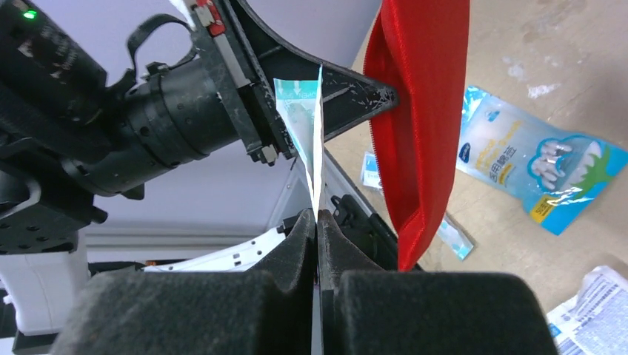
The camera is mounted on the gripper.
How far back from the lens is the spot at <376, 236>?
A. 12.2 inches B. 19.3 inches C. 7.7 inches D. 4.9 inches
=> B
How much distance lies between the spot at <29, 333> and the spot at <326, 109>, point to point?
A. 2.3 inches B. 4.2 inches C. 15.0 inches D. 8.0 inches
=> C
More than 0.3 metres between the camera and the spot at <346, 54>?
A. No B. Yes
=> B
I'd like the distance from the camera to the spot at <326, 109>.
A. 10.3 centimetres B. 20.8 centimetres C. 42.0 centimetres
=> B
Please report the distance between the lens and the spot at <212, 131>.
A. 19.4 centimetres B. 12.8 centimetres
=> A
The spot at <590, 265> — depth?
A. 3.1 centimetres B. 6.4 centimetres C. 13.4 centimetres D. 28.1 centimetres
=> D
